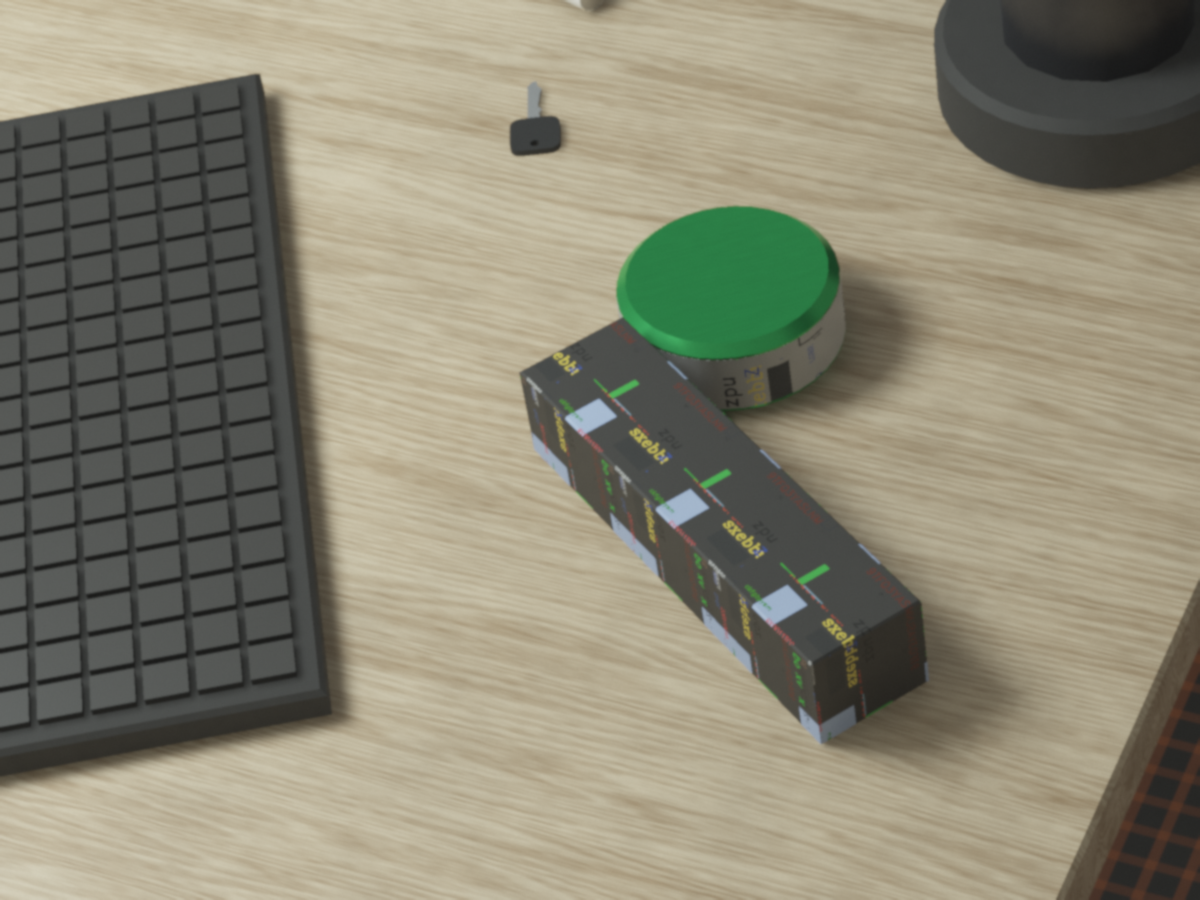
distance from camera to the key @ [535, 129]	1.5 meters
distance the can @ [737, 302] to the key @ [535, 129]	0.2 meters
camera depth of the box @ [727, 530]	1.2 meters
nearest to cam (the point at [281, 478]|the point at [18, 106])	the point at [281, 478]
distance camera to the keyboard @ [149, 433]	1.3 meters
